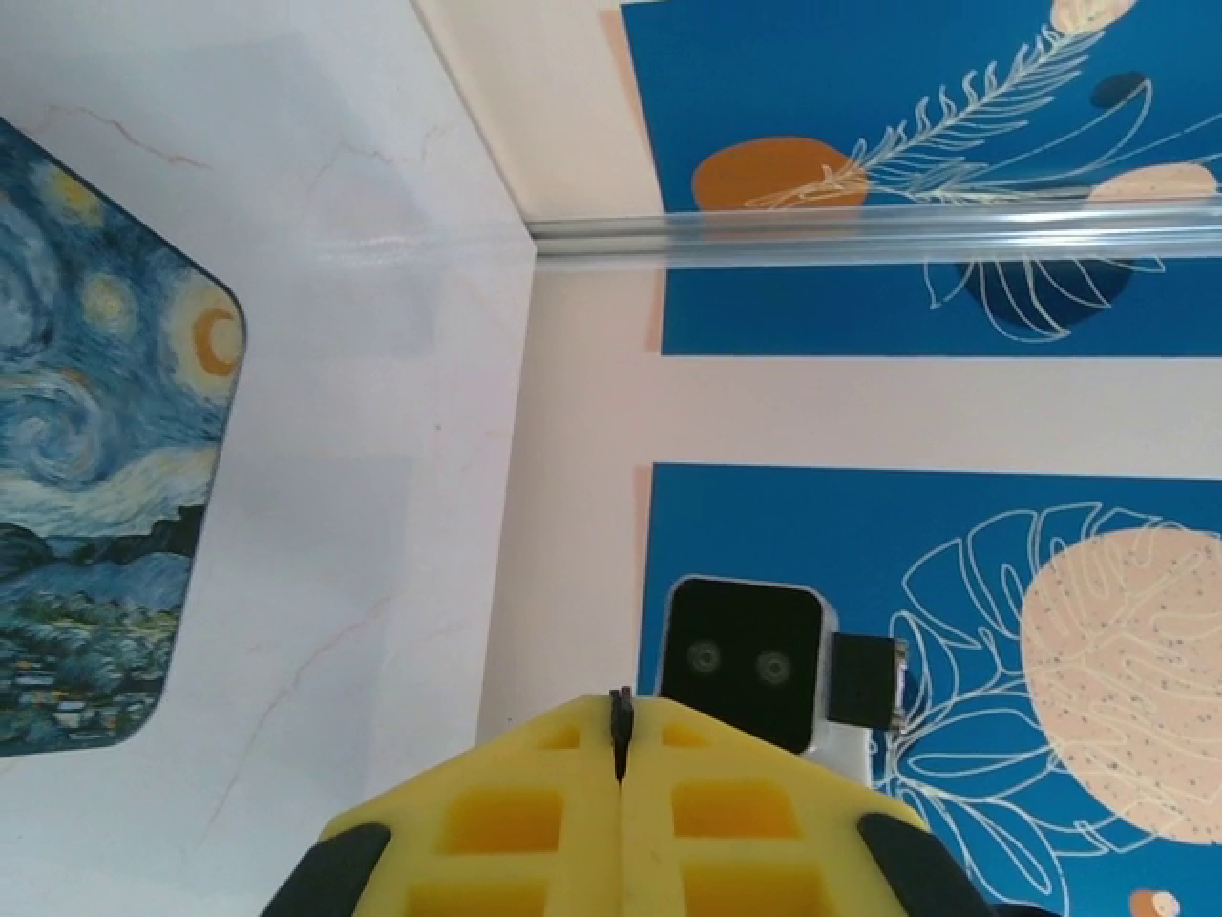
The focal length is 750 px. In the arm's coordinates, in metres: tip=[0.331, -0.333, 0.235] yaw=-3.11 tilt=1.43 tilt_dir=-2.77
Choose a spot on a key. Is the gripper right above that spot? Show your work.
Key: at (617, 711)
Where the gripper would land: left of the picture
Gap right in the picture: about -0.009 m (measured parallel to the ground, though from here the point appears right of the landing spot)
Gap up in the picture: about 0.007 m
Picture right, in the arm's axes = (cos(yaw), sin(yaw)) = (cos(-3.11), sin(-3.11)) = (-1.000, -0.032)
Picture up, in the arm's axes = (-sin(yaw), cos(yaw)) = (0.032, -1.000)
Move = gap right * picture right + gap up * picture up = -0.009 * (-1.000, -0.032) + 0.007 * (0.032, -1.000) = (0.009, -0.007) m
Target = tip + move = (0.331, -0.333) + (0.009, -0.007) = (0.340, -0.340) m
Length of the move = sqrt(0.009^2 + (-0.007)^2) = 0.011 m
Lined up (within 0.02 m)? 0.011 < 0.02, so yes
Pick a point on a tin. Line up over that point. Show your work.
Tin: at (94, 438)
Where the gripper would land: left of the picture
Gap right in the picture: about 0.066 m
Gap up in the picture: about 0.032 m
Picture right, in the arm's axes = (cos(yaw), sin(yaw)) = (cos(-3.11), sin(-3.11)) = (-1.000, -0.032)
Picture up, in the arm's axes = (-sin(yaw), cos(yaw)) = (0.032, -1.000)
Move = gap right * picture right + gap up * picture up = 0.066 * (-1.000, -0.032) + 0.032 * (0.032, -1.000) = (-0.065, -0.034) m
Target = tip + move = (0.331, -0.333) + (-0.065, -0.034) = (0.266, -0.367) m
Length of the move = sqrt((-0.065)^2 + (-0.034)^2) = 0.073 m
Lined up to begin with (within 0.02 m)? 0.073 >= 0.02, so no
